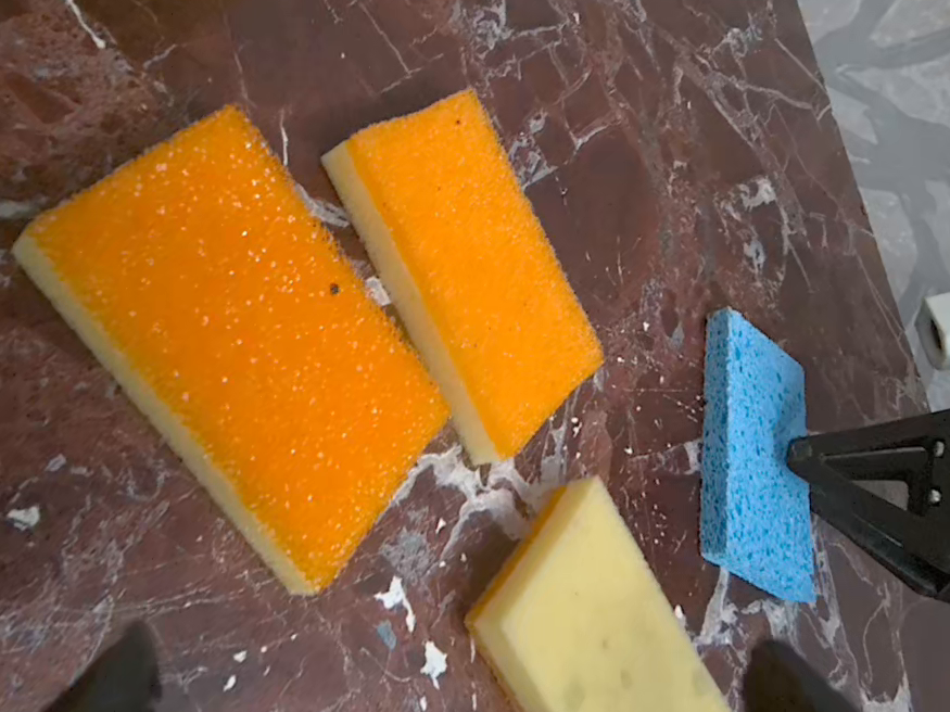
Leave the rightmost of the two items and take the other. Which one gets taken, the light blue sponge at pixel (751, 530) or the orange sponge at pixel (187, 263)? -> the orange sponge
Were this image turned on its side clockwise, would the orange sponge at pixel (187, 263) be shown above or below the light blue sponge at pixel (751, 530)? -> above
